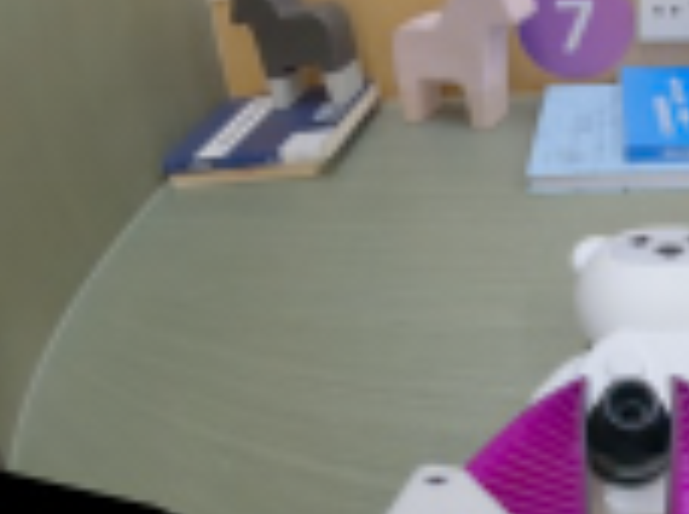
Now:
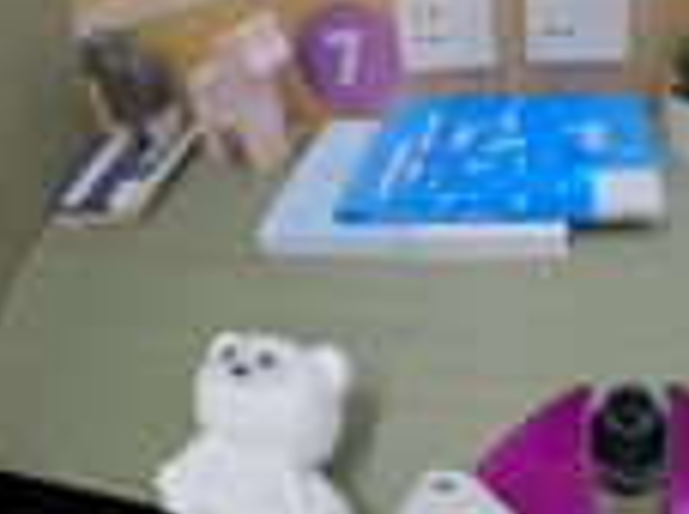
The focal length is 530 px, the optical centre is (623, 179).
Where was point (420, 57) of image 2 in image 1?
[656, 27]
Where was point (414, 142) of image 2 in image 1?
[667, 97]
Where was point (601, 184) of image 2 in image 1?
out of view
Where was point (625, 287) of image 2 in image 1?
out of view
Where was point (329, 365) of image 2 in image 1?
out of view
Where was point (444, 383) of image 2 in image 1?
out of view
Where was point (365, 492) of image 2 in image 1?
out of view
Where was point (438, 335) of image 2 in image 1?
out of view
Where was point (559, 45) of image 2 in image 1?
out of view
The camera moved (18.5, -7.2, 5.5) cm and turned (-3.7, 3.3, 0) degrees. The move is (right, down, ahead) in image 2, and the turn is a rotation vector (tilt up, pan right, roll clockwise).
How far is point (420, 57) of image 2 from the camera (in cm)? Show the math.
Same point in image 1: (656, 27)
Lens distortion: too large to triangulate
Estimated depth ≈ 44.5 cm
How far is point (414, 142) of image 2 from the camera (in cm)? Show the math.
Same point in image 1: (667, 97)
Lens distortion: too large to triangulate
Estimated depth ≈ 41.2 cm
